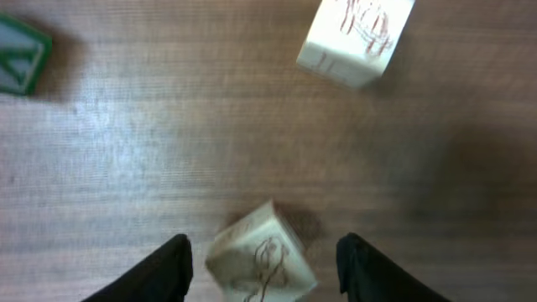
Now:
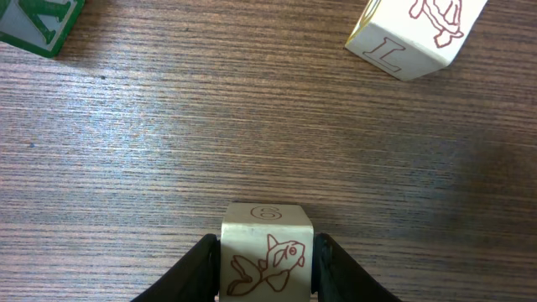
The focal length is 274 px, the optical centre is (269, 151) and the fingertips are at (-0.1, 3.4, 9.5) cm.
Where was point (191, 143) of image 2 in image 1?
[162, 165]
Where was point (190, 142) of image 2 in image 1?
[161, 163]
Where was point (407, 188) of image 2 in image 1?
[371, 188]
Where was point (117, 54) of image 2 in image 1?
[86, 88]
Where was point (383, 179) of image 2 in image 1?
[347, 182]
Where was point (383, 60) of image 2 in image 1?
[330, 72]
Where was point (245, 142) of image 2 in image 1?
[212, 159]
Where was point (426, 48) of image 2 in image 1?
[359, 60]
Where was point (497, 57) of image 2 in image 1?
[440, 58]
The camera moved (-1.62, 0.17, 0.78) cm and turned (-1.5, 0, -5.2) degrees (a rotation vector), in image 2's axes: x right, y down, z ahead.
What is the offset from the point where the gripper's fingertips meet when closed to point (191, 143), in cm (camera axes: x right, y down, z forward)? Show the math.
Match in image 1: (162, 165)
Lens distortion: small
Corrected for the turn = (162, 165) rotated by (1.5, 0, 5.2) degrees = (162, 148)
Disparity in x = 162 − 191 = -29 px
Pixels from centre = 162 − 269 = -107 px
Depth = (focal length × move right − pixels from centre × move ahead) ÷ disparity = (274 × (-1.62) − (-107) × 0.78) ÷ (-29) = (-443.88 − (-83.46)) ÷ (-29) = -360.42 ÷ (-29) = 12.4 cm
Right of the camera = (x − centre x) × depth ÷ focal length = (191 − 269) × 12.4 ÷ 274 = -3.5 cm
Down from the camera = (y − centre y) × depth ÷ focal length = (143 − 151) × 12.4 ÷ 274 = -0.4 cm
From the fingertips = (right, down, depth) − fingertips = (-3.5, -0.4, 12.4) − (-0.1, 3.4, 9.5) = (-3.4, -3.8, 2.9) cm
Between the fingers? no
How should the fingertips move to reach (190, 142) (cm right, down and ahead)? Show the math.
Match in image 1: (161, 163)
Lens distortion: small
Corrected for the turn = (161, 163) rotated by (1.5, 0, 5.2) degrees = (161, 146)
Disparity in x = 161 − 190 = -29 px
Pixels from centre = 161 − 269 = -108 px
Depth = (focal length × move right − pixels from centre × move ahead) ÷ disparity = (274 × (-1.62) − (-108) × 0.78) ÷ (-29) = (-443.88 − (-84.24)) ÷ (-29) = -359.64 ÷ (-29) = 12.4 cm
Right of the camera = (x − centre x) × depth ÷ focal length = (190 − 269) × 12.4 ÷ 274 = -3.6 cm
Down from the camera = (y − centre y) × depth ÷ focal length = (142 − 151) × 12.4 ÷ 274 = -0.4 cm
From the fingertips = (right, down, depth) − fingertips = (-3.6, -0.4, 12.4) − (-0.1, 3.4, 9.5) = (-3.5, -3.8, 2.9) cm
Between the fingers? no
